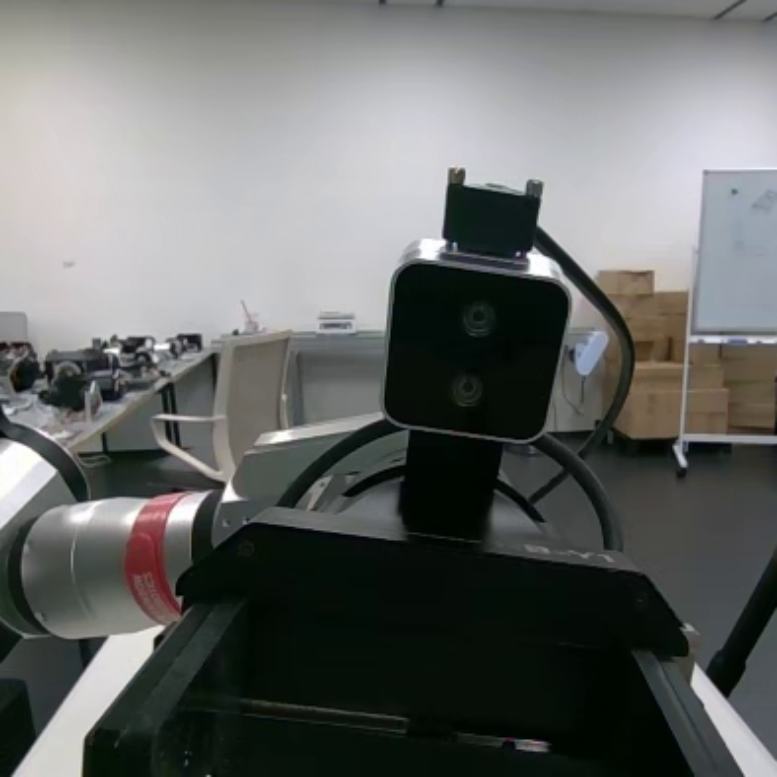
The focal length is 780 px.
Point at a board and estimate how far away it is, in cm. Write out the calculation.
Location: (760, 249)
Opposite edges: (776, 170), (776, 334)
Size in pixels = 334 − 170 = 164 px
Real size ≈ 88.7 cm
Distance from the camera = focal length × real size / size in pixels = 780 × 88.7 / 164 = 421.9 cm
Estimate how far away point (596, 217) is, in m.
4.996
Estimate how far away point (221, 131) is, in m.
4.598
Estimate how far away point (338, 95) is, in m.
4.650
